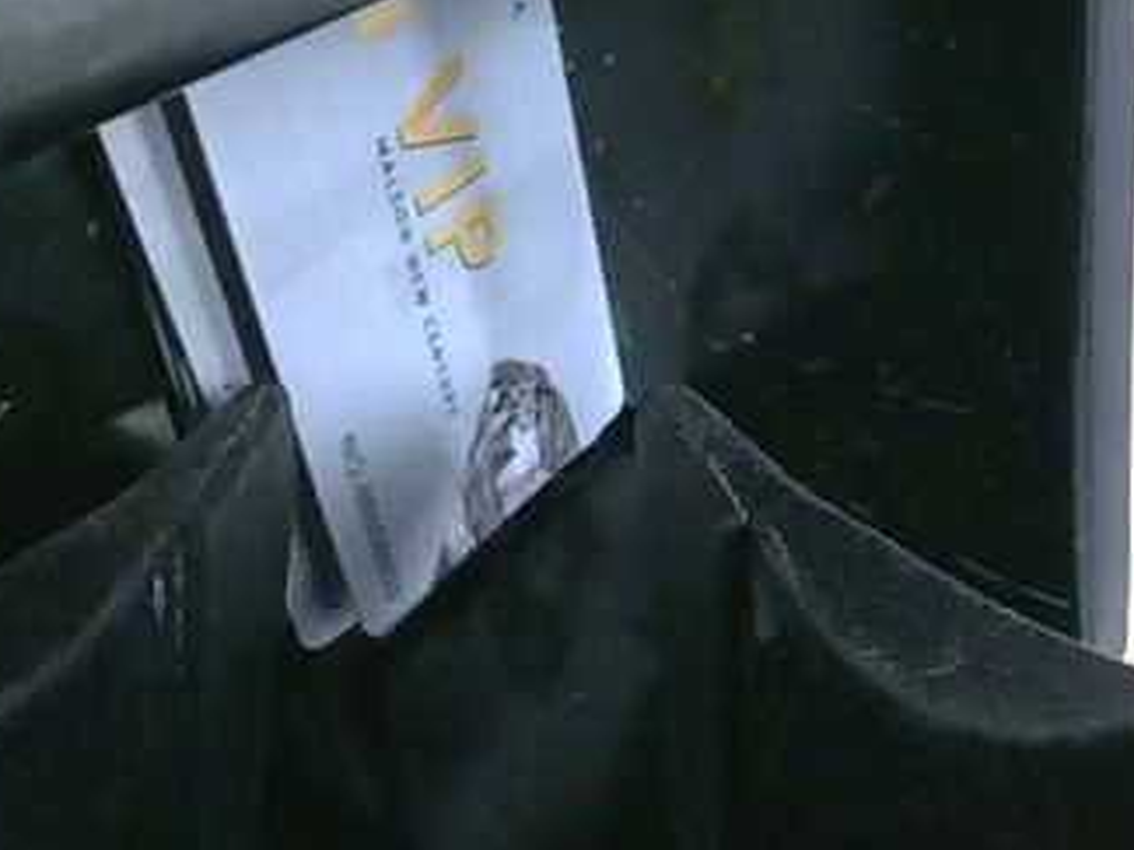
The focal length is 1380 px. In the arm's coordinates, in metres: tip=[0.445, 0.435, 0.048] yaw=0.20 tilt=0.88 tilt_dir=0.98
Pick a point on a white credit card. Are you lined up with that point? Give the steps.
White credit card: pixel (435, 246)
Spot straight below the gripper: (392, 374)
Error right in the picture ≈ 0.007 m
Error up in the picture ≈ 0.014 m
Picture right, in the arm's axes = (cos(yaw), sin(yaw)) = (cos(0.20), sin(0.20)) = (0.980, 0.199)
Picture up, in the arm's axes = (-sin(yaw), cos(yaw)) = (-0.199, 0.980)
Move = error right × picture right + error up × picture up = 0.007 × (0.980, 0.199) + 0.014 × (-0.199, 0.980) = (0.004, 0.015) m
Target = tip + move = (0.445, 0.435) + (0.004, 0.015) = (0.449, 0.450) m
Length of the move = √(0.004² + 0.015²) = 0.016 m
Lined up (within 0.02 m)? 0.016 < 0.02, so yes
